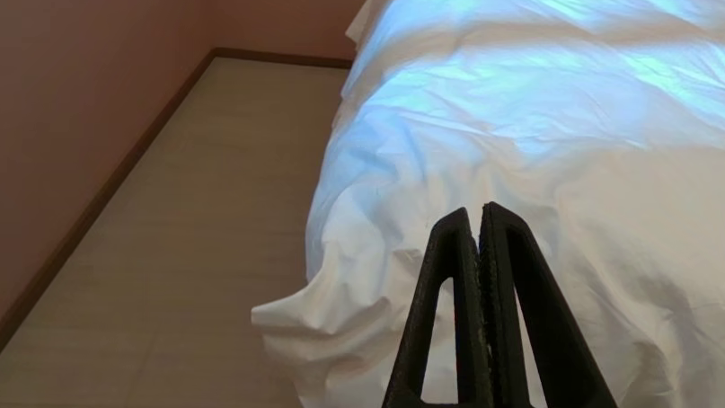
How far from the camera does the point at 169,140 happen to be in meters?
2.00

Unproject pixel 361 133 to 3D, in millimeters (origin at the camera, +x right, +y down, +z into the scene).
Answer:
(2, -94, 801)

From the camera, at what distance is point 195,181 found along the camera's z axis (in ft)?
5.80

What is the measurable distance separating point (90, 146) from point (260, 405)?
0.88 meters

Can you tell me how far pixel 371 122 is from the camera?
0.81 meters

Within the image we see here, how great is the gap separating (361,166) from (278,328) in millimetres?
248

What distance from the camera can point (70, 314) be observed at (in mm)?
1272

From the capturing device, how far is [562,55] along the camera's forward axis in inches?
40.46

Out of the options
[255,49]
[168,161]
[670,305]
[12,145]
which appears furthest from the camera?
[255,49]

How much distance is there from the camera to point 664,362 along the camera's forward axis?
0.52 meters

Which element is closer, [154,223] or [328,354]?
[328,354]

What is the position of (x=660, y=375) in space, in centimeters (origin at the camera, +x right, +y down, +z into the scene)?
(28.7, 16.4, 52.6)

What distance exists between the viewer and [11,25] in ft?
4.11

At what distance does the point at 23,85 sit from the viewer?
4.234 feet

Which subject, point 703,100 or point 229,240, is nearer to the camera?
point 703,100

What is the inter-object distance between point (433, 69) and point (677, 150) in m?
0.39

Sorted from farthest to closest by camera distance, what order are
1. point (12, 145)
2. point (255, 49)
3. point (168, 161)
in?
point (255, 49) → point (168, 161) → point (12, 145)

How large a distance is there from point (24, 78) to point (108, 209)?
43.2 cm

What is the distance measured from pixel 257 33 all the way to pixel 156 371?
2027 mm

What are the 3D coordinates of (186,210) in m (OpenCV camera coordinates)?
(-0.465, 0.021, 1.640)

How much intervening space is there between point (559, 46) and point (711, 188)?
51.3 cm

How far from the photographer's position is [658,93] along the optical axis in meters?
0.90

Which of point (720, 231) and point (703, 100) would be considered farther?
point (703, 100)
